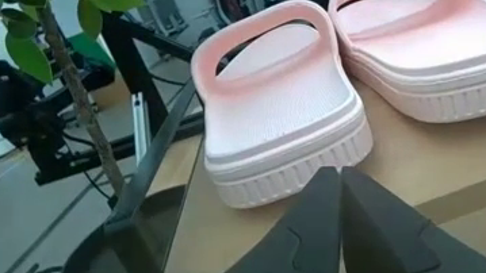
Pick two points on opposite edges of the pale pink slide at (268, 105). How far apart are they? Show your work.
Real size ~ 7.4 cm
Opposite edges: (206, 130), (344, 76)
Size in pixels = sqrt((344 - 206)**2 + (130 - 76)**2) = 148 px
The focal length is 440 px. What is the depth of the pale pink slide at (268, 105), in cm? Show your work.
Depth = focal length * real size / size in pixels = 440 * 7.4 / 148 = 22.0 cm
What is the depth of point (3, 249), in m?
2.923
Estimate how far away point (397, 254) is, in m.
0.065
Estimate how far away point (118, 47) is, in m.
0.751
